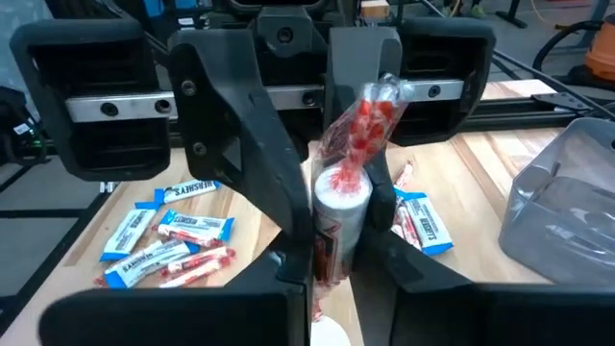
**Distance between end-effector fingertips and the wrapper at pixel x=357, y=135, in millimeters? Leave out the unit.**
42

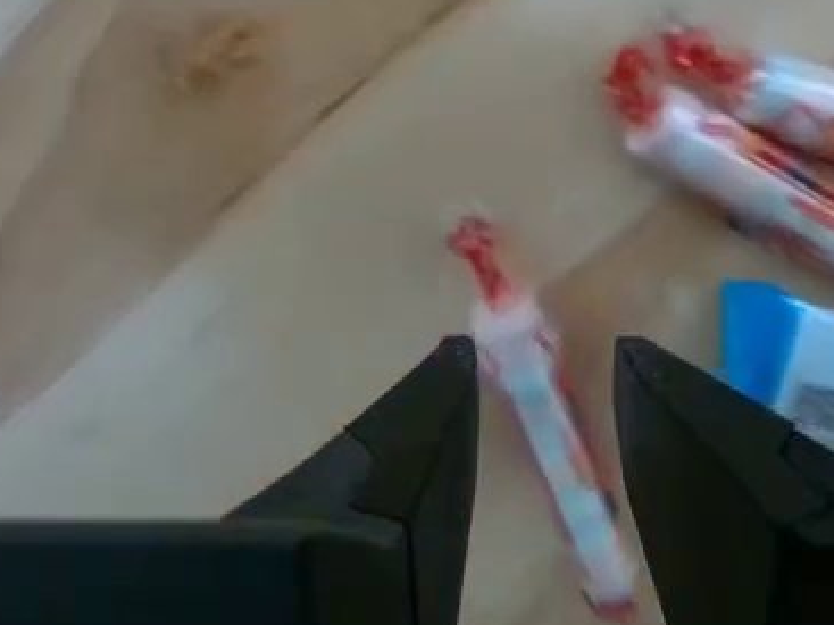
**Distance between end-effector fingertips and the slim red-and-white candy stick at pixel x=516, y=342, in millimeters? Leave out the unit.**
15

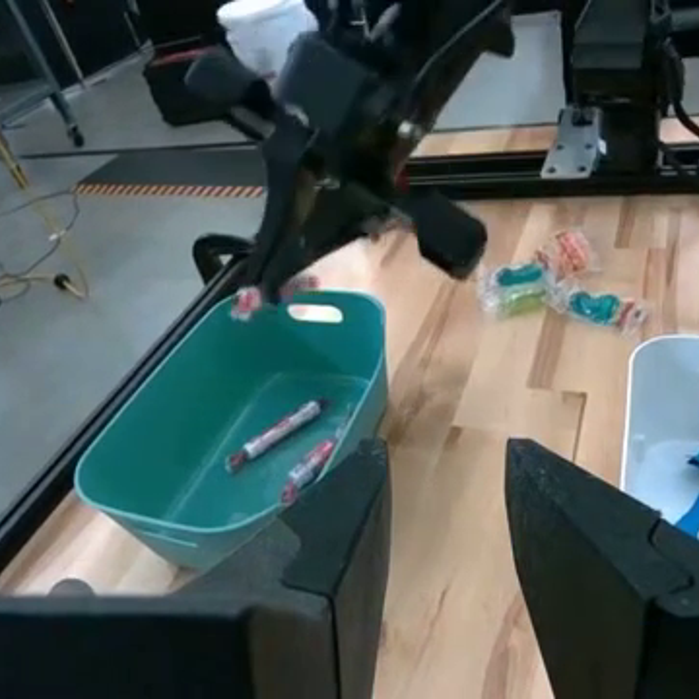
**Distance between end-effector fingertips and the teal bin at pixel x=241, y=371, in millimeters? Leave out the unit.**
409

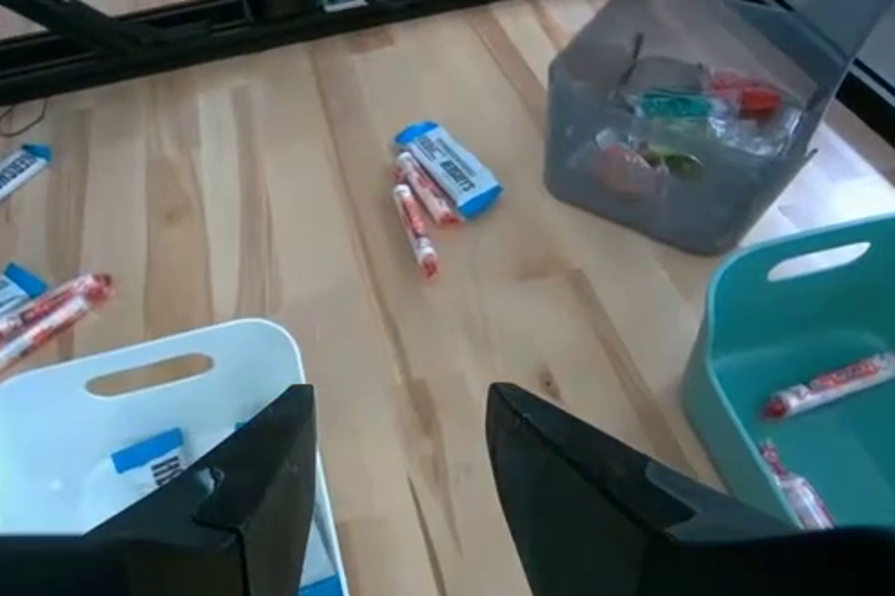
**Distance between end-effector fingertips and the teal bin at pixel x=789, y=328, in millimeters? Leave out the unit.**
274

